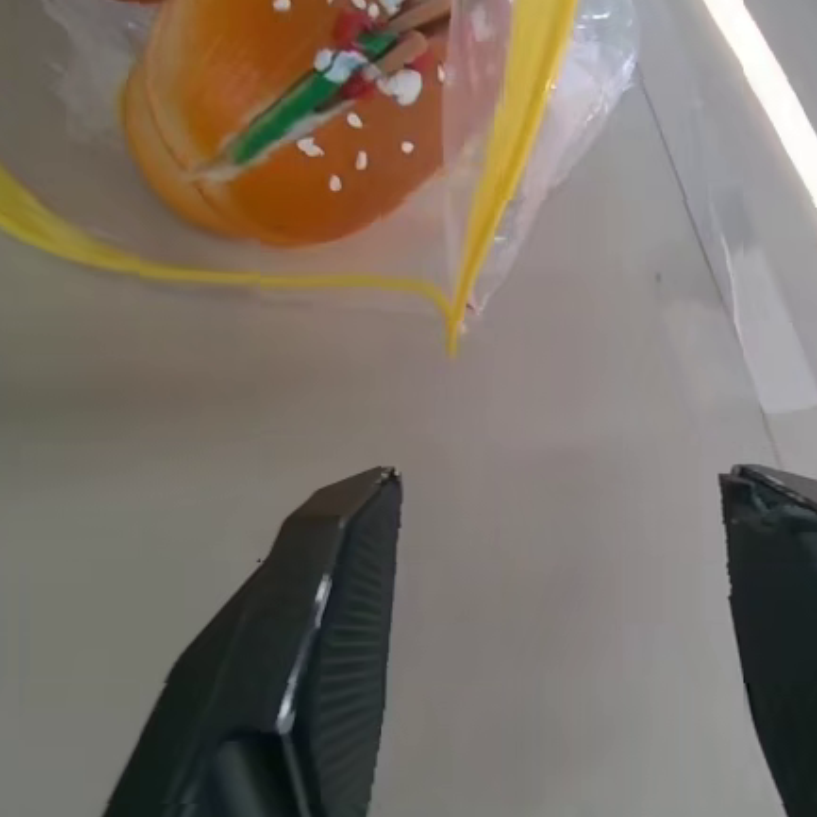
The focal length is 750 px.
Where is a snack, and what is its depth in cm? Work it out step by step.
Location: (285, 89)
Edge pixels: (125, 101), (440, 101)
Size in the image = 440 - 125 = 315 px
Physical size: about 4.9 cm
Distance = focal length * physical size / size in the image = 750 * 4.9 / 315 = 11.7 cm
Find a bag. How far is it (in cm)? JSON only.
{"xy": [17, 57], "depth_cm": 12.1}
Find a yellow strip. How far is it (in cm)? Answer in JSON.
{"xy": [525, 63], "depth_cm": 10.4}
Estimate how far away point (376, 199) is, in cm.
12.2
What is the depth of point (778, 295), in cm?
23.4
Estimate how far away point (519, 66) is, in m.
0.105
